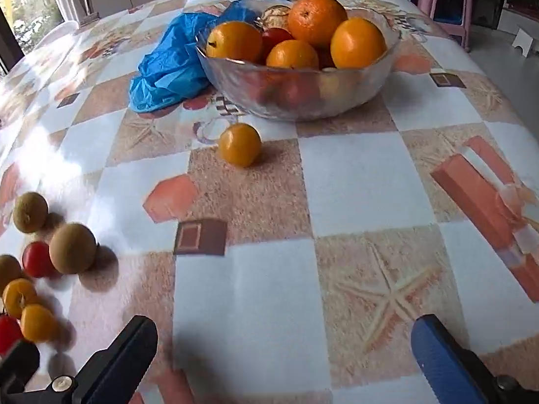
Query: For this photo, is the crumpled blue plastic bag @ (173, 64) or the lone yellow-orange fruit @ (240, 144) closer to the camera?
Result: The lone yellow-orange fruit is closer.
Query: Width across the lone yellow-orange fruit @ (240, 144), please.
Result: roughly 2.3 centimeters
